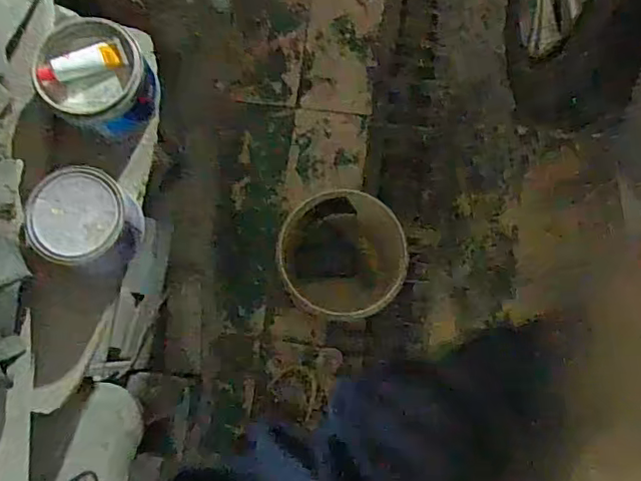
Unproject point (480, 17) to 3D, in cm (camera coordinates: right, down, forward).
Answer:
(47.0, -65.6, 167.4)

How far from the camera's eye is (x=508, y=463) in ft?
3.934

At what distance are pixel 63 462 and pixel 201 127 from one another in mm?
909

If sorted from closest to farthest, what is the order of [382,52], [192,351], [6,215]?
[6,215] < [192,351] < [382,52]

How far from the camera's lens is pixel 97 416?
3.133 ft

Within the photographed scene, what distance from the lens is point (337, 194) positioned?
1301mm

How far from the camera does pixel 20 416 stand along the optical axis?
0.790 meters

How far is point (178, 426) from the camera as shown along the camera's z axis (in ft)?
4.287

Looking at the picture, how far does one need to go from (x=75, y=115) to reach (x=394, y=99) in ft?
3.244

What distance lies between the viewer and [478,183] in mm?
1540

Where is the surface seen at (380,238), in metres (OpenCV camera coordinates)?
(0.145, -0.004, 1.381)

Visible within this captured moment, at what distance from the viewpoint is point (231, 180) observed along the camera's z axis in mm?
1564

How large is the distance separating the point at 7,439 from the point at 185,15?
1.094 m

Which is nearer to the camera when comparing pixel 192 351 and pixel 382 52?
pixel 192 351

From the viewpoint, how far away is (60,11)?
92.1 centimetres

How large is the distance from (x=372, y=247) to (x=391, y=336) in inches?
8.70

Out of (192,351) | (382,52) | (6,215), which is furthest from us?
(382,52)

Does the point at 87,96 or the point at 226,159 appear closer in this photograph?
the point at 87,96

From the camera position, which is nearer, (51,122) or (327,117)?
(51,122)

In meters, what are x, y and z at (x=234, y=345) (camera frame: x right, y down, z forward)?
(-0.213, 0.260, 1.413)

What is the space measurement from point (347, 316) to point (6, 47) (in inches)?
33.54

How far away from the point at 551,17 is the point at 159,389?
114.0 centimetres

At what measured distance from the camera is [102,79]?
33.54 inches
